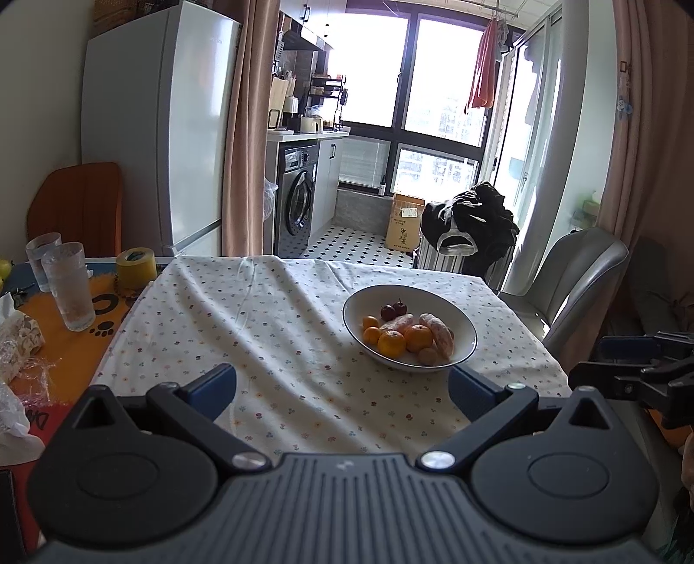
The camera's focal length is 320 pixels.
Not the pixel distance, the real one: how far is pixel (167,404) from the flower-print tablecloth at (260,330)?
393 mm or so.

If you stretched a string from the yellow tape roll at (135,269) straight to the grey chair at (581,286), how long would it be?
Roughly 1254 mm in a straight line.

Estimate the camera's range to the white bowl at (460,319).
The white bowl at (460,319) sits about 501 mm away.

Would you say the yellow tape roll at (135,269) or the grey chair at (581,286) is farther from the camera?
The grey chair.

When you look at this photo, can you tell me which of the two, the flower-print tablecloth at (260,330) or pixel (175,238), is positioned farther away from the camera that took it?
Pixel (175,238) is the more distant one.

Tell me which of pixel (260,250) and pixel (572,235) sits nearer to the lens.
Going with pixel (572,235).

